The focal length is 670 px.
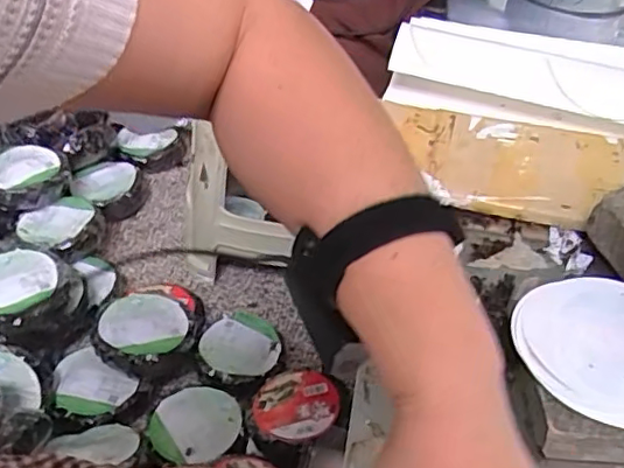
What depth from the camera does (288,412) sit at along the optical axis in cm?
105.7

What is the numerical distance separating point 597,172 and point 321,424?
58.3 centimetres

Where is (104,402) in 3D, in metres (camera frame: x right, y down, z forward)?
(-0.353, 0.287, 1.151)

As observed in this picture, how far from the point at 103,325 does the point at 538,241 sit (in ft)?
2.58

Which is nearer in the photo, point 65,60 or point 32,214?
point 65,60

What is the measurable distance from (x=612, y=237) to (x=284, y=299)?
0.89m

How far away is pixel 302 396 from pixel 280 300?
0.34 meters

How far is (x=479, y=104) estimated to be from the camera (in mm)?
786

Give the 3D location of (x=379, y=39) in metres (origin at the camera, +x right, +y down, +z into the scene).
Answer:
(0.094, -0.269, 0.927)

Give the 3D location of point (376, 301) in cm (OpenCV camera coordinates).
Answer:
(3.0, 3.2, 31.5)

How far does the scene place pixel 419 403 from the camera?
11.98 inches

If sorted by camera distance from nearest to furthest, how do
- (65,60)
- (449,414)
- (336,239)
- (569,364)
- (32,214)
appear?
(65,60)
(449,414)
(336,239)
(569,364)
(32,214)

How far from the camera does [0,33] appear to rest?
0.24 metres

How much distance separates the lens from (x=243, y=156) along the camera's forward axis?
345mm

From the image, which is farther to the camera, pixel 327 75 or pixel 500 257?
pixel 500 257

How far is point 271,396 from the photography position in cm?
109.2

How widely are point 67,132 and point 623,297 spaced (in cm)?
134.1

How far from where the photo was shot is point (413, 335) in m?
0.31

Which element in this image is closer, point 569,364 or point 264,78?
point 264,78

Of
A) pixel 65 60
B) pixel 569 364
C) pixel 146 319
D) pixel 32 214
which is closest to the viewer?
pixel 65 60

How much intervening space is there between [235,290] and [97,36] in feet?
3.86

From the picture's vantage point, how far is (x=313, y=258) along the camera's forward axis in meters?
0.35

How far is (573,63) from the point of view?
0.76m
